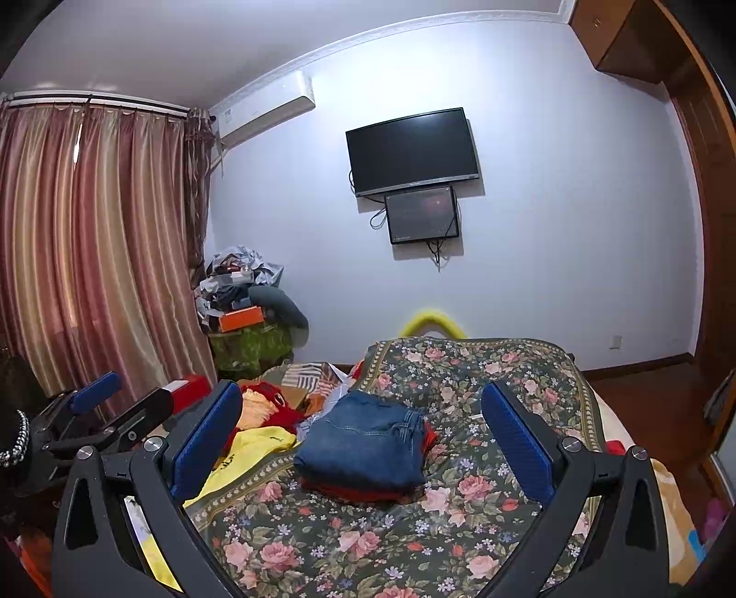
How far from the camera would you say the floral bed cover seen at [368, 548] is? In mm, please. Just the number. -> 310
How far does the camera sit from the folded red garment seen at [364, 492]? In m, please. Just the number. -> 0.427
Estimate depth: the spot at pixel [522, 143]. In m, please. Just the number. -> 1.190
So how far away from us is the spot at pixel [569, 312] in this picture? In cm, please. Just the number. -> 130.7
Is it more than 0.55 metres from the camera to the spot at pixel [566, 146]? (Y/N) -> Y
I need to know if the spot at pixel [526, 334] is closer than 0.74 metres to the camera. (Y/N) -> N
